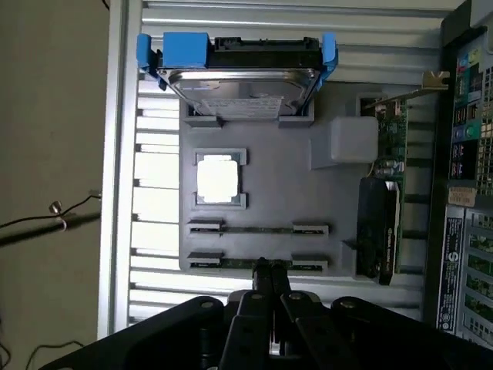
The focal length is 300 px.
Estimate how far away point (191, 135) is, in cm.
32.9
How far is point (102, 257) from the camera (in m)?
0.348
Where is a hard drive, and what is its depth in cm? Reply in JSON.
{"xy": [233, 79], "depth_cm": 18.5}
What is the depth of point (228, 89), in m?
0.202
